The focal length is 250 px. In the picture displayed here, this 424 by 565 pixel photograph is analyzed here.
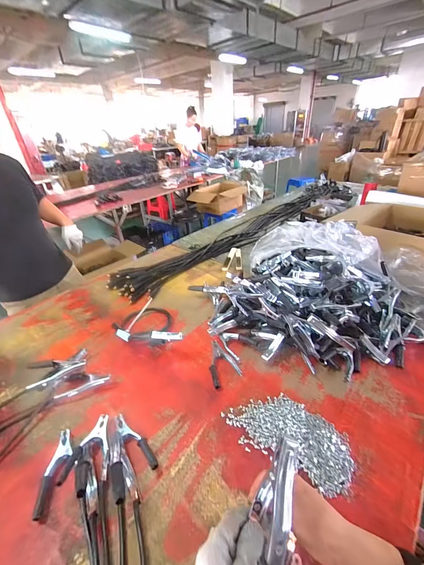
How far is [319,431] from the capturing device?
1.704 ft

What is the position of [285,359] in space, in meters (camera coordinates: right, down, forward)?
(0.207, 0.218, 0.697)

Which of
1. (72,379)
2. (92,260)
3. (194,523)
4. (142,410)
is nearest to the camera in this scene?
(194,523)

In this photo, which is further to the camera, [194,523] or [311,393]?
[311,393]

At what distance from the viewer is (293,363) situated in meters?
0.686

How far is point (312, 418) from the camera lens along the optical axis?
1.808 feet

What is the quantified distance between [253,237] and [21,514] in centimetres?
130.4

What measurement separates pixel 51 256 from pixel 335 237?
124.0 centimetres

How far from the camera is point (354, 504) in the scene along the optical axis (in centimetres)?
42.9

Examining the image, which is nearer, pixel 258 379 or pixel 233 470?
pixel 233 470

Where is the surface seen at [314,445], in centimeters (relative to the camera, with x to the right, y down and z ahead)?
(20.5, 32.8, 49.6)

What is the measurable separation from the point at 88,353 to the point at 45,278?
2.226 ft

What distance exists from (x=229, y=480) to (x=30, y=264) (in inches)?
46.96

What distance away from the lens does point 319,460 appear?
0.478 meters

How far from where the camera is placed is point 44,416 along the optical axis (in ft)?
1.957

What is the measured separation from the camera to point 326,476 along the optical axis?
460 millimetres

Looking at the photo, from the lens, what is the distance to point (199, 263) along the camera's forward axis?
1.173 m

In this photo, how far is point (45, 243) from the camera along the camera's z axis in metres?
1.166

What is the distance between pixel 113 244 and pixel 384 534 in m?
2.666

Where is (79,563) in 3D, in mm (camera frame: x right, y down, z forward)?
(-207, 442, 388)

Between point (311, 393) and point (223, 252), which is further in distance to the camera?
point (223, 252)

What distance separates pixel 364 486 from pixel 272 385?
245 millimetres

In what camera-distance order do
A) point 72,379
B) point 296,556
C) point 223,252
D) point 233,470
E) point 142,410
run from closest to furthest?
point 296,556, point 233,470, point 142,410, point 72,379, point 223,252
